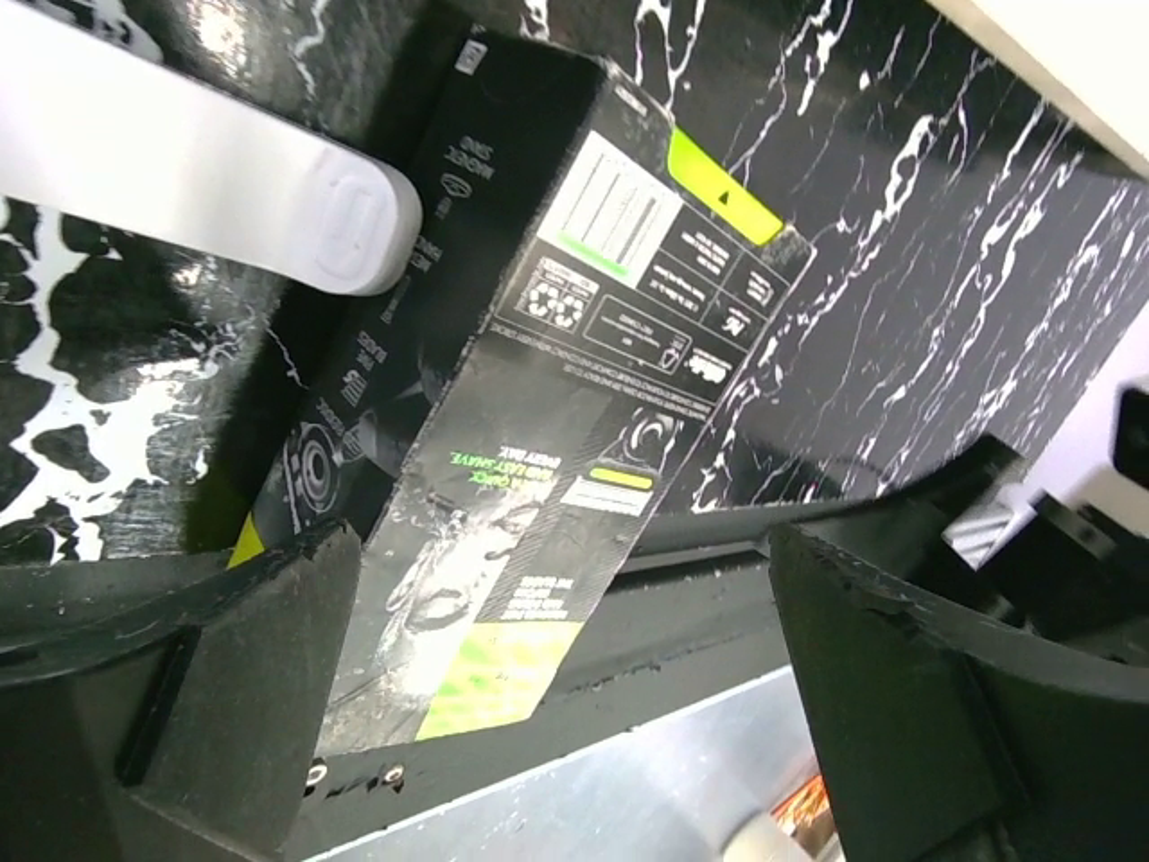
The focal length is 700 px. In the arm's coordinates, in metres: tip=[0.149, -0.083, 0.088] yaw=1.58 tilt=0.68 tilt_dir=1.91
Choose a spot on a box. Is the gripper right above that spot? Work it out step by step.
Box: at (508, 412)
Going straight down, the gripper lands at: (497, 460)
Offset right in the image ~ 0.003 m
Offset up in the image ~ 0.013 m
Image right, in the arm's axes = (cos(yaw), sin(yaw)) = (cos(1.58), sin(1.58)) = (-0.009, 1.000)
Image up, in the arm's axes = (-sin(yaw), cos(yaw)) = (-1.000, -0.009)
Move = offset right * image right + offset up * image up = 0.003 * (-0.009, 1.000) + 0.013 * (-1.000, -0.009) = (-0.013, 0.003) m
Target = tip + move = (0.149, -0.083) + (-0.013, 0.003) = (0.136, -0.080) m
Distance to move = sqrt((-0.013)**2 + 0.003**2) = 0.013 m
Lined up (within 0.02 m)? 0.013 < 0.02, so yes
